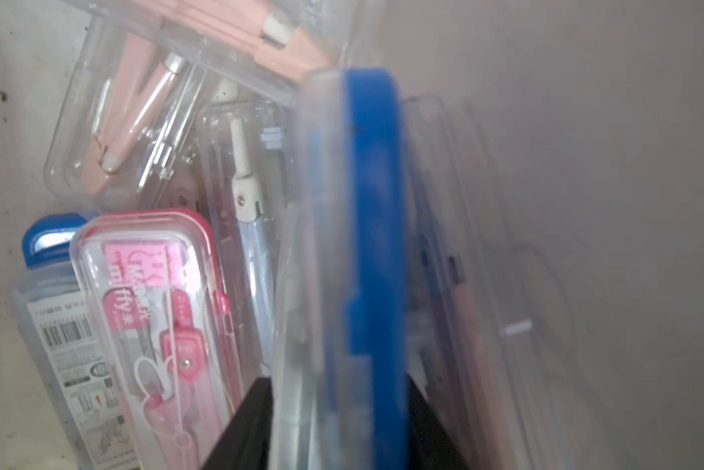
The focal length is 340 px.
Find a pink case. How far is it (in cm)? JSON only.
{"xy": [145, 256], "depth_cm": 12.0}
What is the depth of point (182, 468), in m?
0.148
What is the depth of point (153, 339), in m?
0.130
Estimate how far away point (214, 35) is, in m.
0.102
